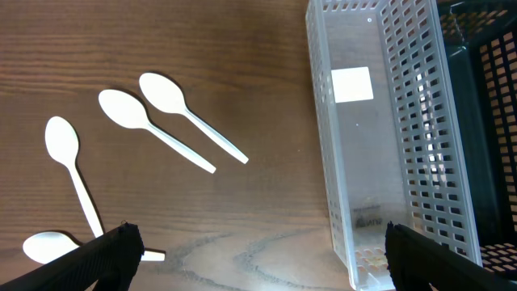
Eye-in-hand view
| pre-approach gripper alignment for the white plastic spoon at pixel column 49, row 245 | left 0.25 m and down 0.17 m |
| forward reach from the jaw tips to the white plastic spoon at pixel column 49, row 245 | 0.16 m |
